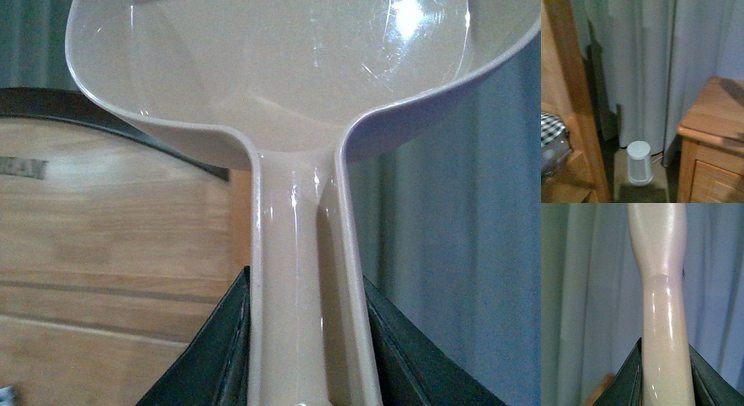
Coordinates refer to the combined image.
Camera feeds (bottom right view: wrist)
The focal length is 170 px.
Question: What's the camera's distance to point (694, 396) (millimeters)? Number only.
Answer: 72

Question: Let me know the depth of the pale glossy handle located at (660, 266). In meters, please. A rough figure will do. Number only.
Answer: 0.09

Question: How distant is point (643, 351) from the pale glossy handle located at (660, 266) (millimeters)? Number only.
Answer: 44

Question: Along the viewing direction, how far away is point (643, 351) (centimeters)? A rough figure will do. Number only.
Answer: 8

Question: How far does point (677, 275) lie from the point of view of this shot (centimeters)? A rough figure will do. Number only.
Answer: 9

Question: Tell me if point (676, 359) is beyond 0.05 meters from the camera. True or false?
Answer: true

